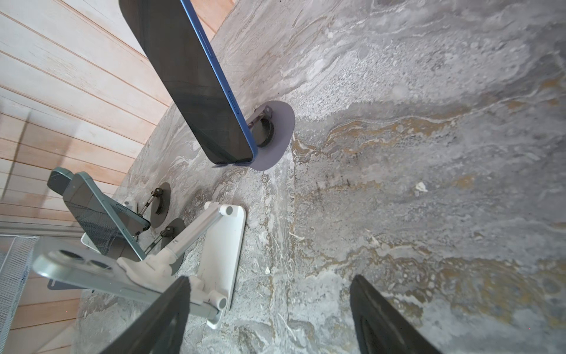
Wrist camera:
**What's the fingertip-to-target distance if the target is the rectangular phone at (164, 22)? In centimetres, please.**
The distance separating the rectangular phone at (164, 22) from the fingertips is 17.3 cm.

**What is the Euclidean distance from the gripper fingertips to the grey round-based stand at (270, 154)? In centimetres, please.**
The gap between the jaw tips and the grey round-based stand at (270, 154) is about 15.3 cm.

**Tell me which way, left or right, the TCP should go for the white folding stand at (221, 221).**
The lateral correction needed for the white folding stand at (221, 221) is to the left.

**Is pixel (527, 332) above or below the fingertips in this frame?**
In the frame, pixel (527, 332) is below the fingertips.

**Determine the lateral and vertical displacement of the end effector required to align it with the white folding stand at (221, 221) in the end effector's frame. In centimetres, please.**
The alignment correction needed for the white folding stand at (221, 221) in the gripper's frame is 5.6 cm to the left and 7.2 cm down.

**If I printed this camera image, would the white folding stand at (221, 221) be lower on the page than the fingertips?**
No.

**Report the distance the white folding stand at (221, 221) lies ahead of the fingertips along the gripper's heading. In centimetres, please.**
Along where the gripper points, the separation between its tips and the white folding stand at (221, 221) is 13.1 cm.

